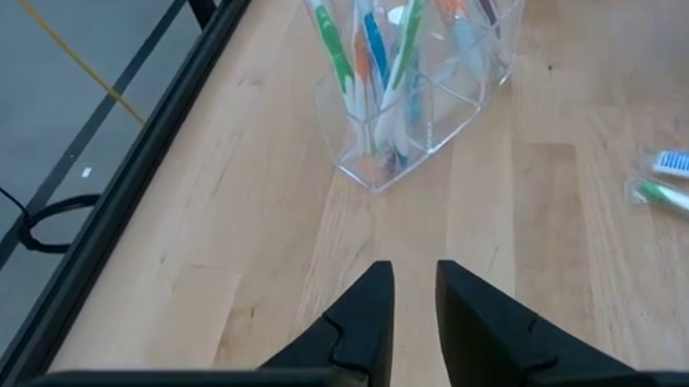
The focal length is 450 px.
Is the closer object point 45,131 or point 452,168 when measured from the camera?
point 452,168

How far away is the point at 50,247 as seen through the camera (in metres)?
1.363

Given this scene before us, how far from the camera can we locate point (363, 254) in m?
0.314

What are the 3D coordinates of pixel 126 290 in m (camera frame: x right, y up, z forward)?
(-0.157, -0.070, 0.328)

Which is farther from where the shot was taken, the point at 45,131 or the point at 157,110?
the point at 45,131

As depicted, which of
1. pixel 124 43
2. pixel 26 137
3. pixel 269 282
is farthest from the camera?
pixel 124 43

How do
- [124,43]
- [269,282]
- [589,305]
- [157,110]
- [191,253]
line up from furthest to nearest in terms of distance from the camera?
[124,43]
[157,110]
[191,253]
[269,282]
[589,305]

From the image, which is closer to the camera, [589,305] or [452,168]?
[589,305]

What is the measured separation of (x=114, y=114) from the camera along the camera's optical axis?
5.990ft

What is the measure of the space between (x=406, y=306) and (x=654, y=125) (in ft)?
0.811

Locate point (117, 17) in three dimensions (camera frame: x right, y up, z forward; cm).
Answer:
(-113.0, 87.9, 227.4)

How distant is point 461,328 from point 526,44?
0.405 metres

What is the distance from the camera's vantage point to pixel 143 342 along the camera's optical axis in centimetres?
30.1

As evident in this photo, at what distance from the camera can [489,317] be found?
0.237 ft

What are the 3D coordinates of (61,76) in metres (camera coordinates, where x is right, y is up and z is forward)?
(-1.267, 0.525, 2.053)

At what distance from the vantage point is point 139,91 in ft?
6.198

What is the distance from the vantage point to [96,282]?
0.336 meters

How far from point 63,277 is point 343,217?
0.670ft

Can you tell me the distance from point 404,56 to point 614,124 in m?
0.193

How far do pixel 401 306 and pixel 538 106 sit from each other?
0.212 m

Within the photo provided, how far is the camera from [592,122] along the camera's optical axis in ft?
1.145

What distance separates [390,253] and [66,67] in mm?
2279

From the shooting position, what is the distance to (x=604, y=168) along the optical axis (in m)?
0.322
